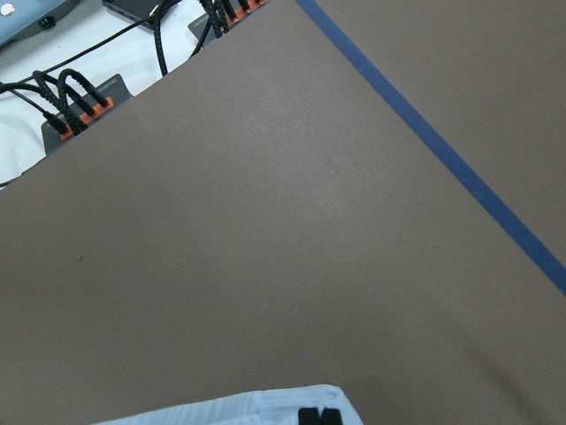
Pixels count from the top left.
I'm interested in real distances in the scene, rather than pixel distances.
how far is it the spot at pixel (248, 212) to the spot at pixel (106, 187)
Answer: 0.099 m
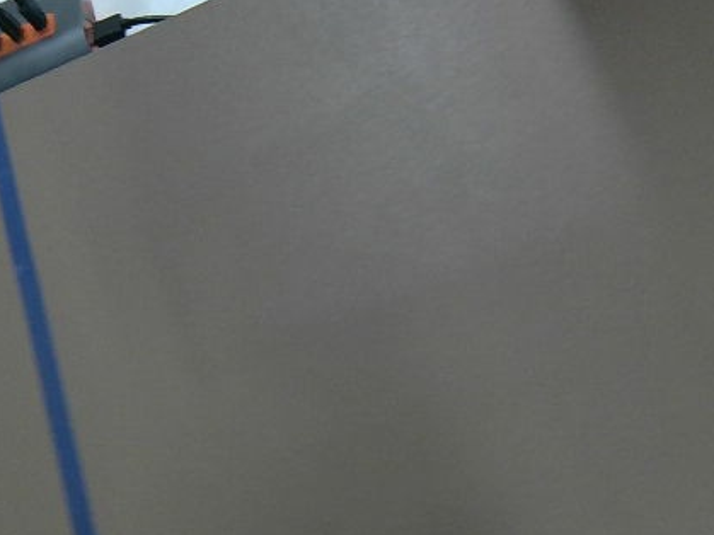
how far is it the spot at pixel (283, 477) to the spot at pixel (701, 401)
Answer: 0.161 m
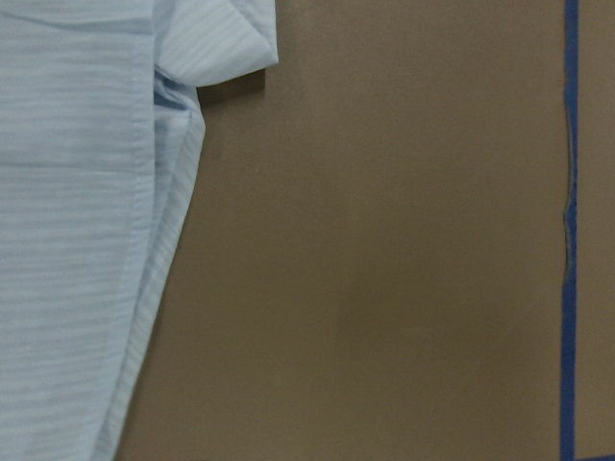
how far is it the spot at pixel (444, 142) to the spot at pixel (359, 277)
Answer: 0.083 m
